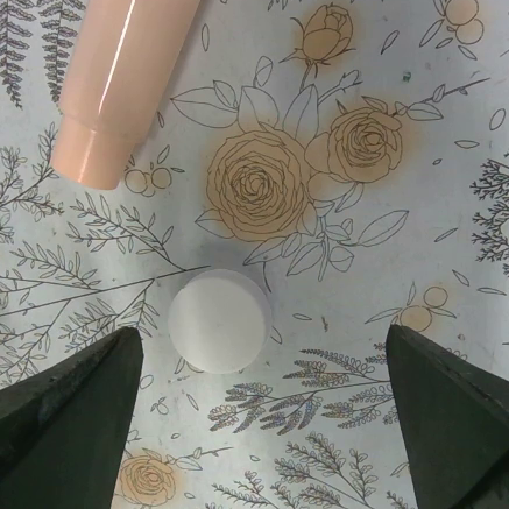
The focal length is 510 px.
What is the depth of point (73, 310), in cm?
21.4
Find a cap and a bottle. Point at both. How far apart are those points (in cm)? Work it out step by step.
Cap: pixel (91, 154), depth: about 17.0 cm
Bottle: pixel (135, 21), depth: about 15.4 cm
Difference across the image: about 4.2 cm
Depth difference = 17.0 - 15.4 = 1.6 cm
Total distance = sqrt(difference across the image^2 + depth difference^2) = sqrt(4.2^2 + 1.6^2) = 4.5 cm
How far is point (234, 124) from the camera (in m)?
0.185
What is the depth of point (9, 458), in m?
0.075
